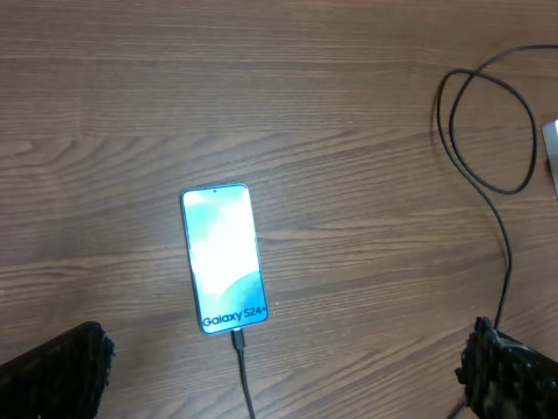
Find the depth of the phone seen at <217, 211>. Measure in cm. Answer in JSON.
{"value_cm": 42}
Should the hand be moved left or right to match up with the phone seen at <217, 211>? Answer in JSON.
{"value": "left"}
